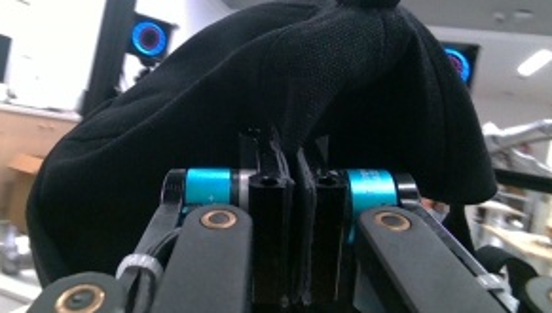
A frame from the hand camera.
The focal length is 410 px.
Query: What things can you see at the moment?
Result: I can see black fabric, my gripper's dark fingers with teal cylindrical parts, two glowing blue rings, a ceiling light and a brown box-like shape.
Query: What depth does the camera see the spot located at (x=217, y=128) at in cm? A rough figure will do. Answer in a sentence.
Result: The depth is 10 centimetres.
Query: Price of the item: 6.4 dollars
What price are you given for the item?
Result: The item's price is given as 6.4 dollars.
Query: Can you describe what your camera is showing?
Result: A large piece of black fabric, which looks like a cap, hangs right in front of my gripper's fingers, with a bright indoor room behind it.
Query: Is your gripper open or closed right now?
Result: My gripper is closed, or very nearly so, with its two fingers almost touching.
